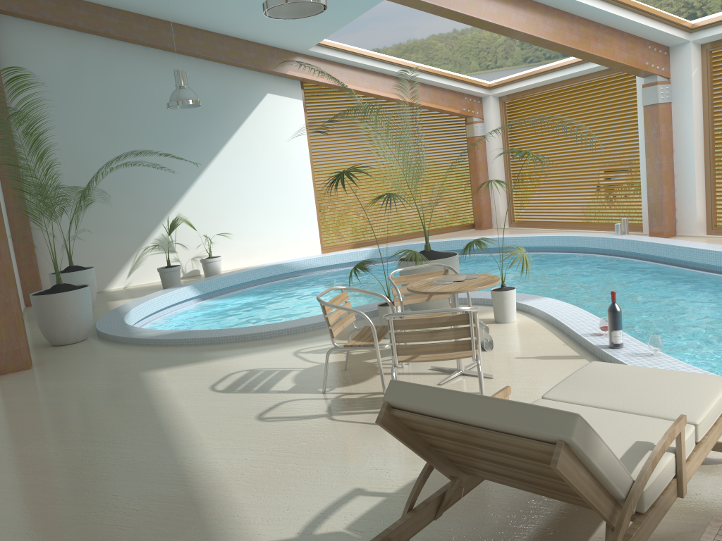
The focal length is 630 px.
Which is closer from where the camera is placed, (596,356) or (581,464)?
(581,464)

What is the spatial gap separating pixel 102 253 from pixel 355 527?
33.0 feet

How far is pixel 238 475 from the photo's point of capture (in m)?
3.52

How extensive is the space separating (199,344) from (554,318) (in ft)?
12.0

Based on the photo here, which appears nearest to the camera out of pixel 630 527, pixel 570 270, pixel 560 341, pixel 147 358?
pixel 630 527

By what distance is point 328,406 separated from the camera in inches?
175

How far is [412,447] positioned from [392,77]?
12.2 meters

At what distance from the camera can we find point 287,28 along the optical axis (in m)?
11.1

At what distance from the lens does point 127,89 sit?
37.8 feet

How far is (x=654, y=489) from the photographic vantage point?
218 cm

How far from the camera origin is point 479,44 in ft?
62.5

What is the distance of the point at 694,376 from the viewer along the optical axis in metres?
3.04

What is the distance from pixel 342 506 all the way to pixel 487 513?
27.7 inches

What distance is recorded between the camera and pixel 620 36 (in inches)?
376

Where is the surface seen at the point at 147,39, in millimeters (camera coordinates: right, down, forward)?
(-3857, -4176, 11307)

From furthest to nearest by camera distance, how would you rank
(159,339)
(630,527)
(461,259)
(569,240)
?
(461,259) → (569,240) → (159,339) → (630,527)

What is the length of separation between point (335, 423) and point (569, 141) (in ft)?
34.5

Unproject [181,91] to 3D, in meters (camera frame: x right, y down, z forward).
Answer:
(-2.67, -2.66, 9.29)

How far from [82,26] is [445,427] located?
1125 cm

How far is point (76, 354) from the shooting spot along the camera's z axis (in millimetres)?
6892

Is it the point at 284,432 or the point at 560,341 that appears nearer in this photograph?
the point at 284,432

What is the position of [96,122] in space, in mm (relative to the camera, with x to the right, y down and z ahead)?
(-4809, -2696, 11358)

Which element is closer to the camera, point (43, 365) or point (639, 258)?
point (43, 365)
